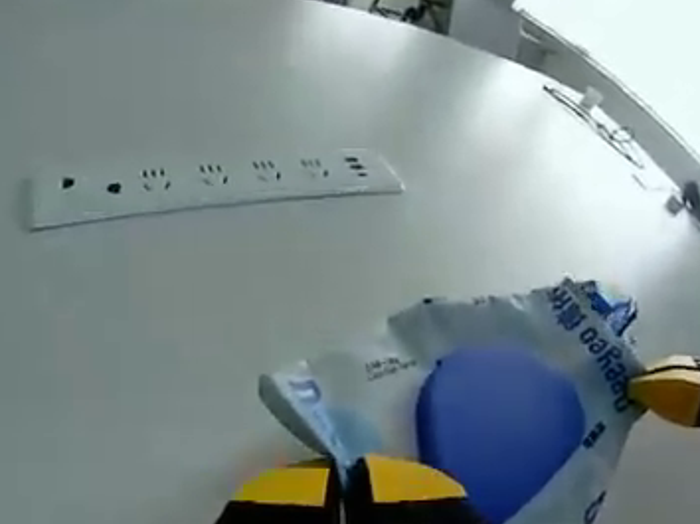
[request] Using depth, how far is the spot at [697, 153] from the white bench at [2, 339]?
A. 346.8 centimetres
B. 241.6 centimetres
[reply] B
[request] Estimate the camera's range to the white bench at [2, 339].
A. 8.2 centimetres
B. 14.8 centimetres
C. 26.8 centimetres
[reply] B
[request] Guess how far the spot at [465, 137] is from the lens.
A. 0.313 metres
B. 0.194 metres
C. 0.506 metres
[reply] C
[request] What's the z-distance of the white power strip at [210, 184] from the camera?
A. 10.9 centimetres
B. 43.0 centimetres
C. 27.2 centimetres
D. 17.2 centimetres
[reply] C
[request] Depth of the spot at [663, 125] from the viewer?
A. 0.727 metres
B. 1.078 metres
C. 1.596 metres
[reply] C
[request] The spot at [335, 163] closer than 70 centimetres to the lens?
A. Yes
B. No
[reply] A
